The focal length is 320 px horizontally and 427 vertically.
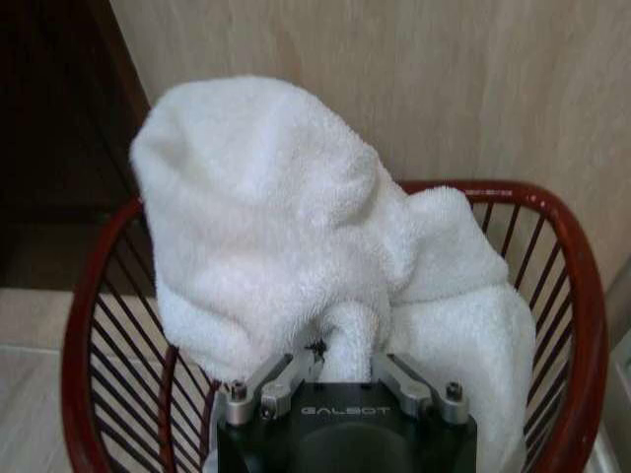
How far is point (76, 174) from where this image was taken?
0.542m

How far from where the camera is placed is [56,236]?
26.15 inches

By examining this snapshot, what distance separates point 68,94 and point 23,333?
22.38 inches

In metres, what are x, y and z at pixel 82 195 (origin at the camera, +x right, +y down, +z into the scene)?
(-0.431, -0.067, 0.574)

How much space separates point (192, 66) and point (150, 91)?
5.6 centimetres

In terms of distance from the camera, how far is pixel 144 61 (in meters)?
0.293

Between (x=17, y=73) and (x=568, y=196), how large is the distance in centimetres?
68.5

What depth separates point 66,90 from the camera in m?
0.438

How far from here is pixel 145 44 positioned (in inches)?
11.18

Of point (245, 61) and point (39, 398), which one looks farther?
point (39, 398)

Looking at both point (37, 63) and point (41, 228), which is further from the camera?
point (41, 228)

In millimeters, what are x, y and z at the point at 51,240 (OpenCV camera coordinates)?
(-575, -6, 679)

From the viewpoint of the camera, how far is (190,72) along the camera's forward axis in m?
0.289

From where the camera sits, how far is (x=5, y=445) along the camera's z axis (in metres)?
0.619

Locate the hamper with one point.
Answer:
(578, 326)

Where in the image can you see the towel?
(265, 227)

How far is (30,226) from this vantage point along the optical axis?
66.2 cm

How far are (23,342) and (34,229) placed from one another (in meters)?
0.232
